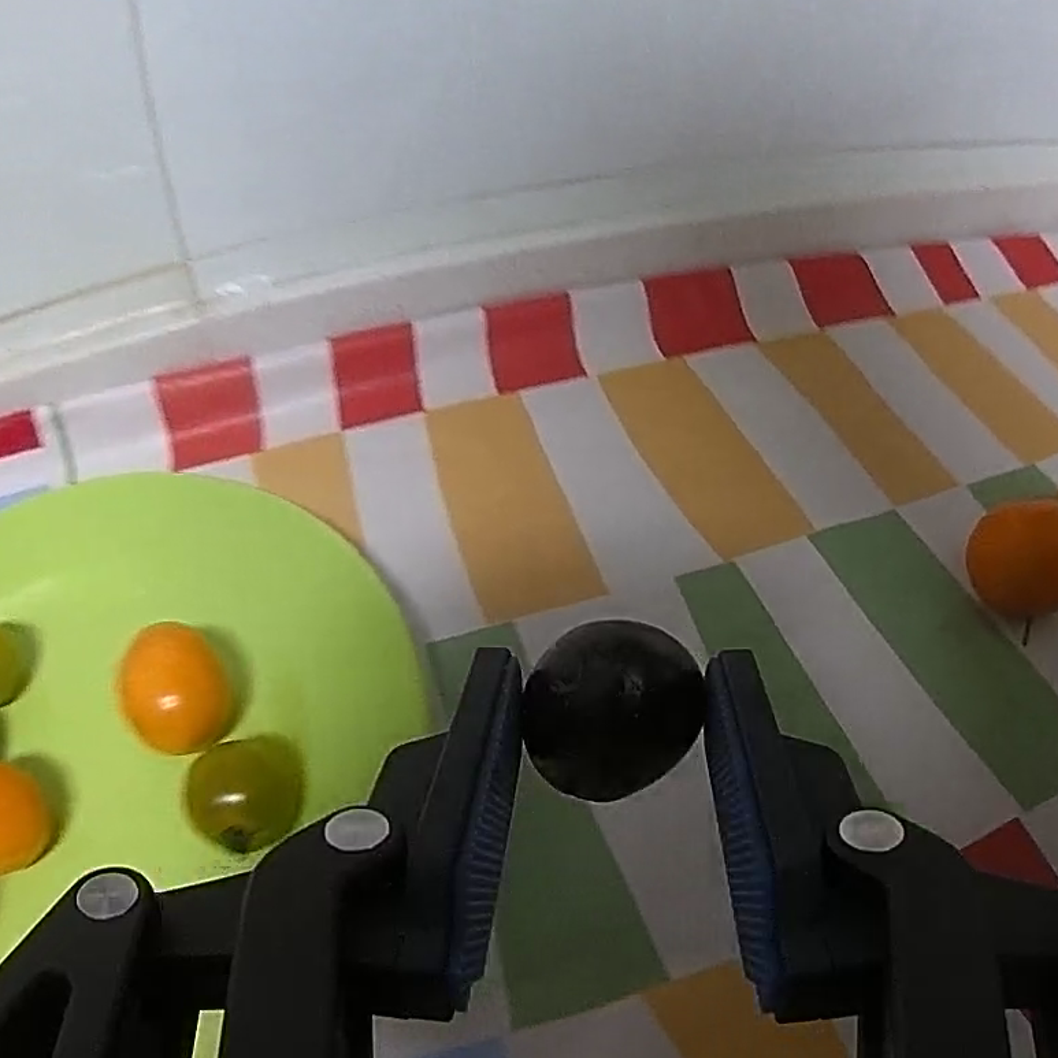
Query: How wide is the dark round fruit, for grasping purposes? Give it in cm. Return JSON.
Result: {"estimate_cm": 2.8}
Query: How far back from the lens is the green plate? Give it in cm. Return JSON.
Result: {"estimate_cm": 24.1}
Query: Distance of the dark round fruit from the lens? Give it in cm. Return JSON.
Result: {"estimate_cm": 11.1}
